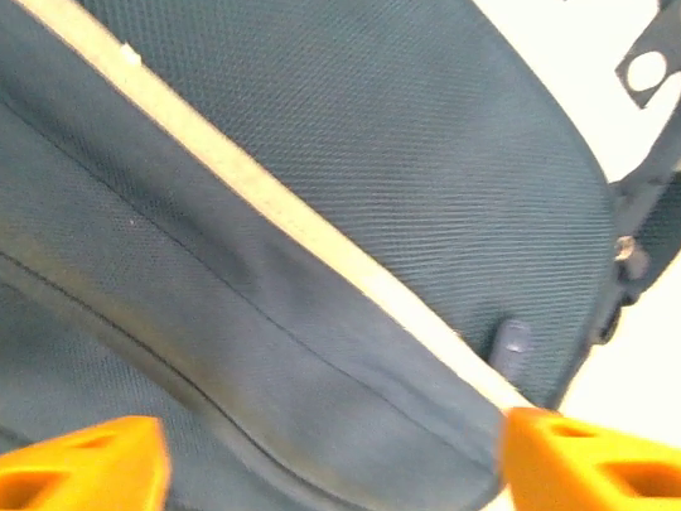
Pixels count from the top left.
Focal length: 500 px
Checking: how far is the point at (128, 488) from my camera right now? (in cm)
8.0 centimetres.
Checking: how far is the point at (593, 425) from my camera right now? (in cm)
8.2 centimetres.
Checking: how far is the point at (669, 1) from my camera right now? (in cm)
19.4 centimetres.
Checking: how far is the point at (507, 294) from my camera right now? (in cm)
15.7 centimetres.
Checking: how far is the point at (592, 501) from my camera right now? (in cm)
6.5 centimetres.
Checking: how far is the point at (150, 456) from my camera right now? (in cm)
9.0 centimetres.
